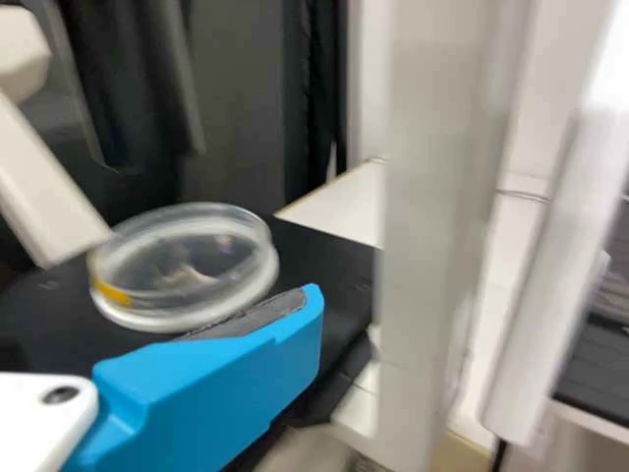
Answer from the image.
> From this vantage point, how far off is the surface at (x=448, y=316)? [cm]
Roughly 14.3cm from the viewpoint.
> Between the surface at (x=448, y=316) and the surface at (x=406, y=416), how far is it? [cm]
My estimate is 5.0cm.
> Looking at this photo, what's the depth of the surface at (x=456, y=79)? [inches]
The surface at (x=456, y=79) sits about 4.3in away.
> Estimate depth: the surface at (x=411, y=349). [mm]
155mm, roughly.
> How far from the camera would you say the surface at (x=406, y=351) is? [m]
0.156m from the camera.
